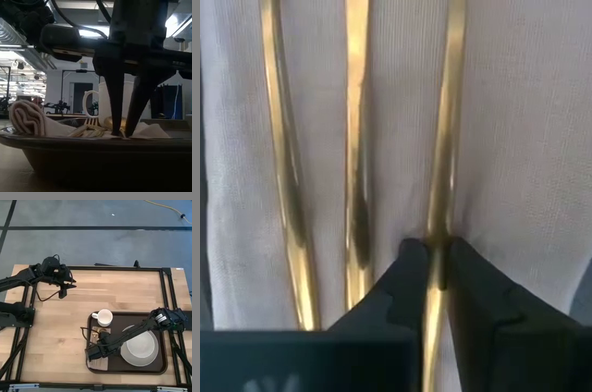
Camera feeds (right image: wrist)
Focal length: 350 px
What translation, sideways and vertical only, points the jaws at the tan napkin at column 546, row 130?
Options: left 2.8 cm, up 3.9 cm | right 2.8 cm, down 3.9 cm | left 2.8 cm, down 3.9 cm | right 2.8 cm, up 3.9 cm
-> right 2.8 cm, up 3.9 cm
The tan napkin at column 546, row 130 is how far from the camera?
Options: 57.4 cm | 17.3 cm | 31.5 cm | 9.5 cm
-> 9.5 cm
